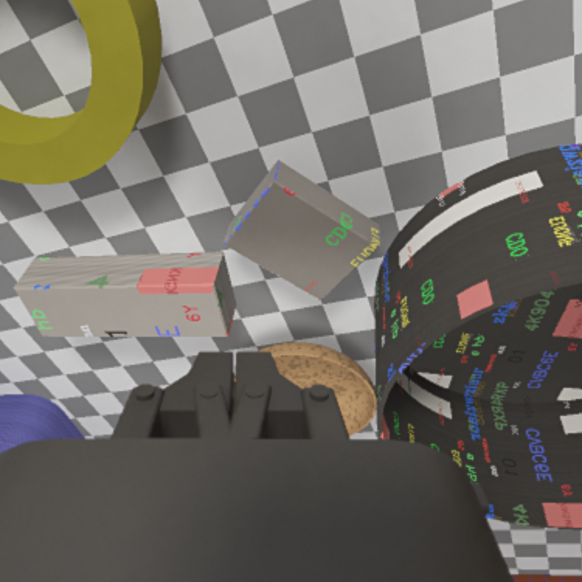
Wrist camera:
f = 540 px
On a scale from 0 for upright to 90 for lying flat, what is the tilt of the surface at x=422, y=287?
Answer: 0 degrees.
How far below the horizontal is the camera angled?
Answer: 47 degrees.
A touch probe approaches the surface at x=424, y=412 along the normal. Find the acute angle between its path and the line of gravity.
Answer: 90 degrees.
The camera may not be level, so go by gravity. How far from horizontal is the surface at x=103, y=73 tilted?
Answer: 0 degrees.
